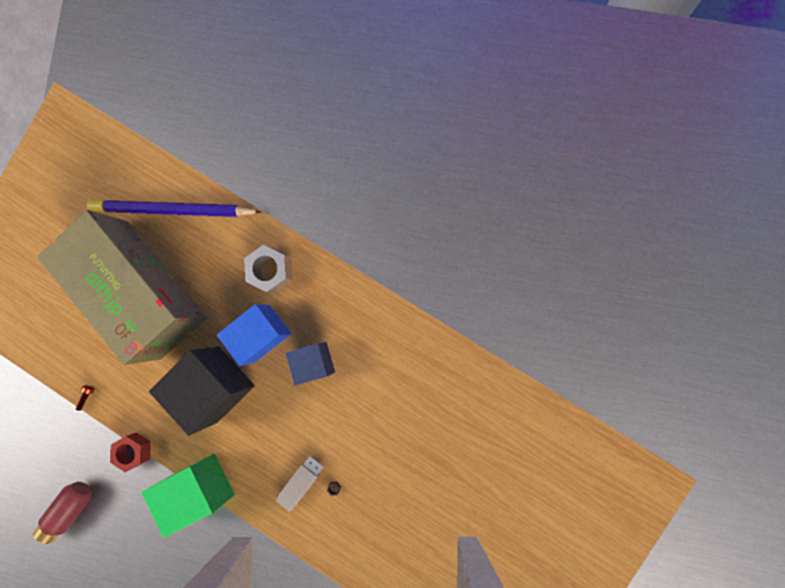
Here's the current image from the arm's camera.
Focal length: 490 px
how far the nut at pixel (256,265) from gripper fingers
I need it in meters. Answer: 0.321 m
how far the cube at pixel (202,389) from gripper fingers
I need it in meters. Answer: 0.290 m
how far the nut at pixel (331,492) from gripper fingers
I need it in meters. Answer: 0.304 m
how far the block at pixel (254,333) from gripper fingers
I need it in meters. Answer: 0.289 m
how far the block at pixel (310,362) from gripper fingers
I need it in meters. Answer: 0.273 m
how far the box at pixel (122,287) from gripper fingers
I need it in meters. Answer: 0.334 m
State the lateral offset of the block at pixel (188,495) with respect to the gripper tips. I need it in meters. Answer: left 0.150 m
